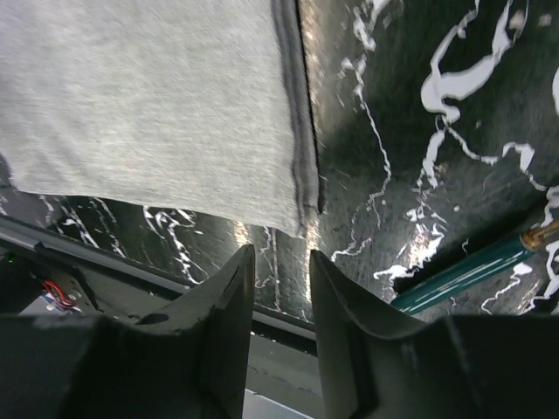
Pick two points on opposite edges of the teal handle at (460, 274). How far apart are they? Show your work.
True size: about 1.2 cm
Edge pixels: (455, 264), (467, 287)
Apparent size = sqrt((467 - 455)^2 + (287 - 264)^2) = 26 px
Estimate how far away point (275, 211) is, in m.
0.19
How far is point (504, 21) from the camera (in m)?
0.11
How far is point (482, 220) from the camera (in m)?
0.15
